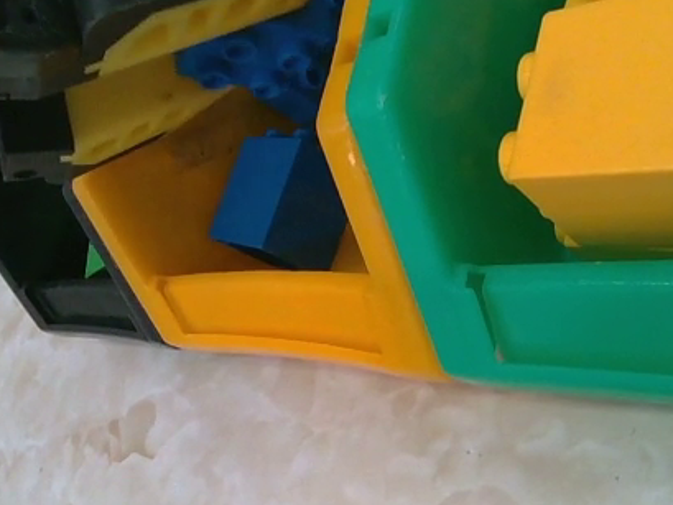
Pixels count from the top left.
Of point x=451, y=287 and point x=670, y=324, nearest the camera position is point x=670, y=324.
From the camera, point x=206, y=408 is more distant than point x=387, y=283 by 11.6 cm.
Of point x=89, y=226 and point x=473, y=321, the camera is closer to point x=473, y=321.
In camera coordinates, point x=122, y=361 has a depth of 31.6 cm.
